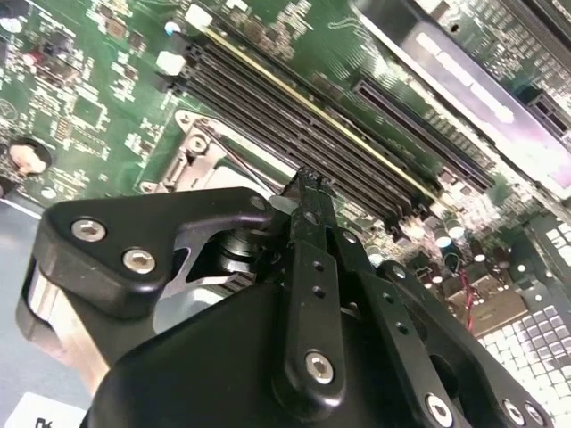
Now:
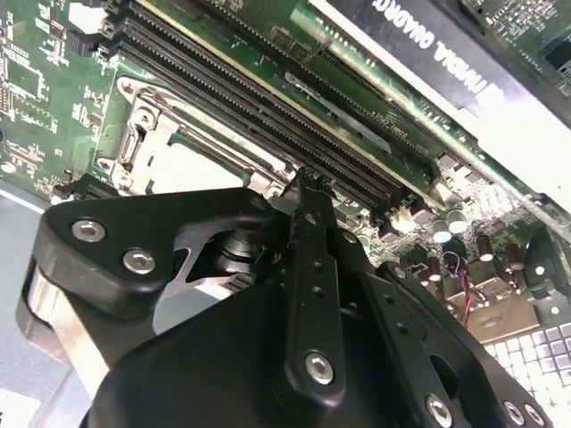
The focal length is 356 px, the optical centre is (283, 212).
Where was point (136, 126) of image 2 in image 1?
[187, 151]
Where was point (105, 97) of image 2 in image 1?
[160, 128]
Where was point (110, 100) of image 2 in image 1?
[164, 130]
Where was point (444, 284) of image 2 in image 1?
[444, 287]
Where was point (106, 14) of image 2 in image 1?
[186, 61]
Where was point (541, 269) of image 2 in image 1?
[522, 267]
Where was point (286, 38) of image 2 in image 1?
[324, 81]
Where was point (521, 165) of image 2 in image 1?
[523, 160]
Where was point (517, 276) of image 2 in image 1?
[504, 274]
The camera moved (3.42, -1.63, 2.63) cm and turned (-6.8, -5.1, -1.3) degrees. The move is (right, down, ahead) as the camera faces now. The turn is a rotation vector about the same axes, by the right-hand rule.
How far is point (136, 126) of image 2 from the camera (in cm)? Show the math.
Match in image 1: (187, 151)
Lens distortion: small
With the camera's turn undone = (187, 151) rotated by (6.8, 5.1, 1.3) degrees = (220, 106)
Disparity in x = 220 − 136 = 84 px
Pixels from centre = 220 − 283 = -63 px
Depth = (focal length × move right − pixels from centre × move ahead) / disparity = (356 × 3.42 − (-63) × 2.63) / 84 = (1217.52 − (-165.69)) / 84 = 1383.21 / 84 = 16.5 cm
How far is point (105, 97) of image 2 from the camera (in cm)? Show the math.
Match in image 1: (160, 128)
Lens distortion: small
With the camera's turn undone = (160, 128) rotated by (6.8, 5.1, 1.3) degrees = (193, 82)
Disparity in x = 193 − 105 = 88 px
Pixels from centre = 193 − 283 = -90 px
Depth = (focal length × move right − pixels from centre × move ahead) / disparity = (356 × 3.42 − (-90) × 2.63) / 88 = (1217.52 − (-236.7)) / 88 = 1454.22 / 88 = 16.5 cm
